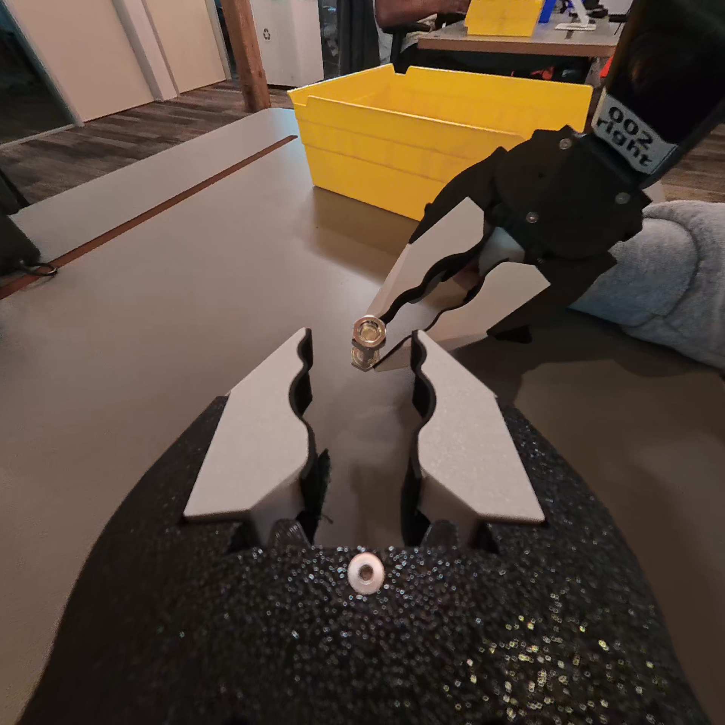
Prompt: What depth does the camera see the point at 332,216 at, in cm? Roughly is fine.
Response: The point at 332,216 sits about 38 cm away.

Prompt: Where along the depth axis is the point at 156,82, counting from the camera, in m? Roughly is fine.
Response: I'd say 3.25 m.

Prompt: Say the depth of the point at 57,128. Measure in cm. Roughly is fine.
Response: Its depth is about 277 cm.

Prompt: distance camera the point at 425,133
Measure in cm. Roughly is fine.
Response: It's roughly 29 cm from the lens.

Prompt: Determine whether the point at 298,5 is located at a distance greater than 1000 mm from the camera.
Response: Yes

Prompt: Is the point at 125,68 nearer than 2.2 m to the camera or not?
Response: No

